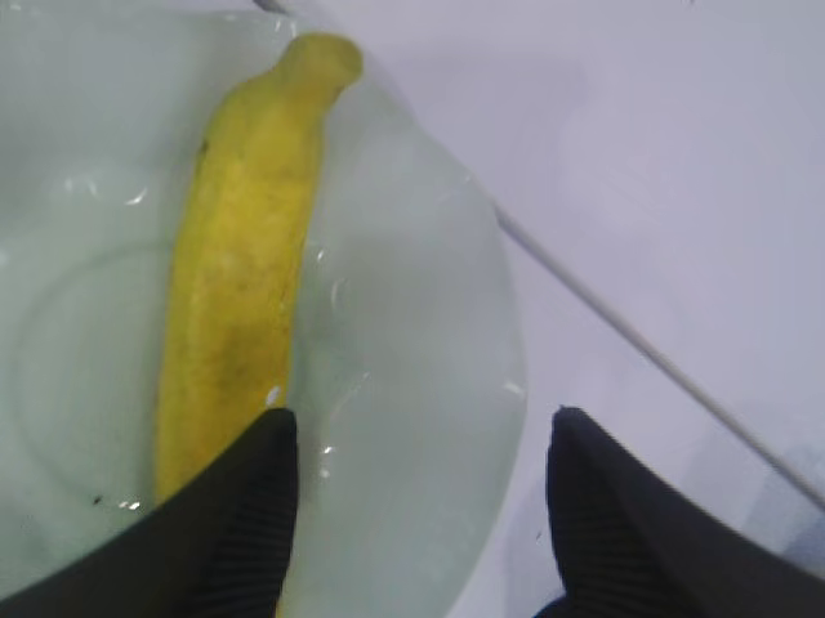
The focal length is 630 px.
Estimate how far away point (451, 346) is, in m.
0.228
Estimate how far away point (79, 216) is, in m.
0.188
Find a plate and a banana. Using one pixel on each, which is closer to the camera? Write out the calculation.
Plate: pixel (407, 398), depth ≈ 23.6 cm
Banana: pixel (236, 263), depth ≈ 18.7 cm
Comparison: 18.7 < 23.6
Answer: banana
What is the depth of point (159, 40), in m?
0.169
